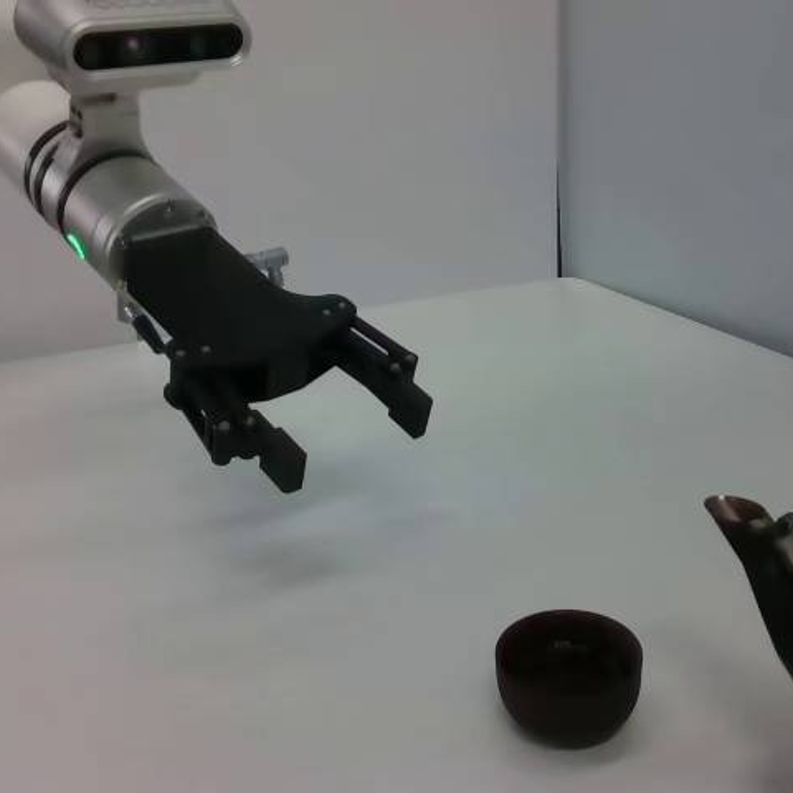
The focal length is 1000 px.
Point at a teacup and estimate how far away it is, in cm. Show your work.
Pixel: (569, 674)
Endpoints: (498, 679), (640, 679)
Size in the image = 640 - 498 = 142 px
True size ≈ 4.8 cm
Distance = focal length × true size / size in the image = 1000 × 4.8 / 142 = 33.8 cm
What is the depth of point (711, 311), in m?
0.813
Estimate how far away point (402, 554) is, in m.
0.479
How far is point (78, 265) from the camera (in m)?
0.811
